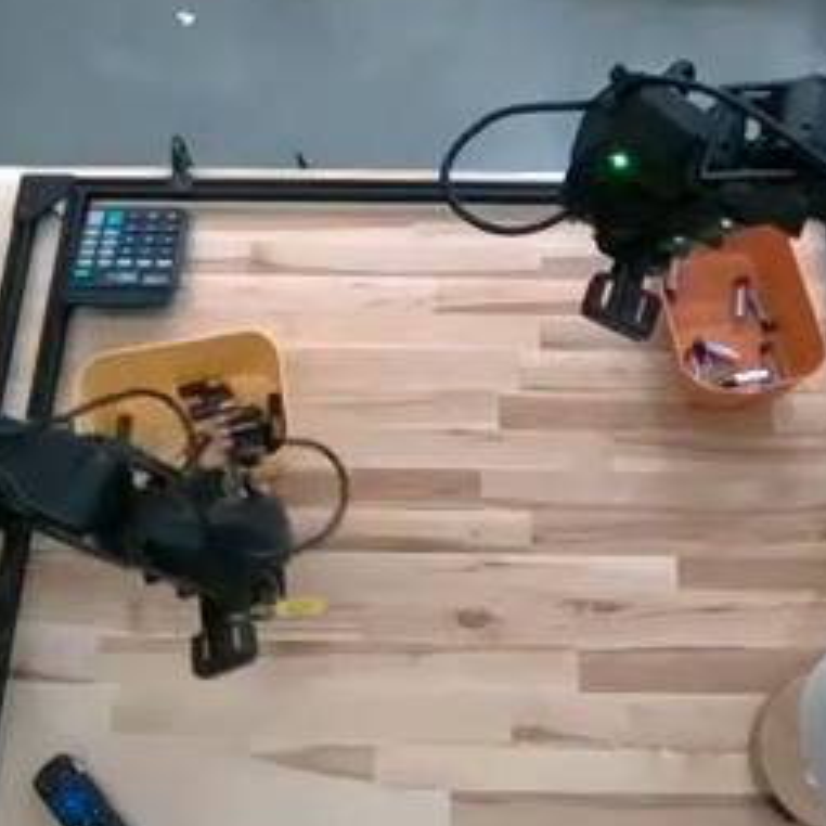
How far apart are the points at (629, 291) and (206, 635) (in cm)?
43.1
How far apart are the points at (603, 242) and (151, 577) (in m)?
0.44
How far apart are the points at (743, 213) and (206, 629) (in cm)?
52.2
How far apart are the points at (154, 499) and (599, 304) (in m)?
0.35
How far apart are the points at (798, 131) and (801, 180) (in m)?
0.03
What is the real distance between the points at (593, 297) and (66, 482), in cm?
39.2
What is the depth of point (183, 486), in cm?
91.7
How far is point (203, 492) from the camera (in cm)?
90.3
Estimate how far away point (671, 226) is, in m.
0.70
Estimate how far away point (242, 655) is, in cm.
81.4
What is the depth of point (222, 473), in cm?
90.5
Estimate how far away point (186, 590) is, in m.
0.86
